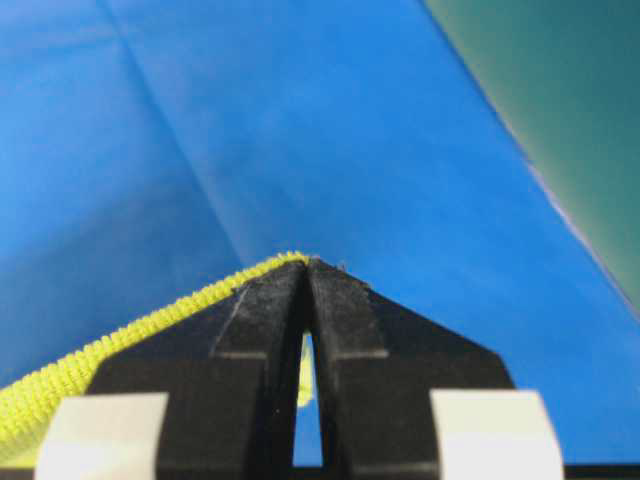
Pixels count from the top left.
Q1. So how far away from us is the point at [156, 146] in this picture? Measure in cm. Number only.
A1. 36.8

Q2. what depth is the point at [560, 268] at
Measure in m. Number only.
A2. 0.348

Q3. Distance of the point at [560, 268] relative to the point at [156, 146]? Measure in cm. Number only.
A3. 23.2

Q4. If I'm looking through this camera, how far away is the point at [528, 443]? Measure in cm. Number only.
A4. 7.8

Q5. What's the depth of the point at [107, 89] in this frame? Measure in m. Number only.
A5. 0.380

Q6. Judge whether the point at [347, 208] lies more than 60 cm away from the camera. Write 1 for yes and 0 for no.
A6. 0

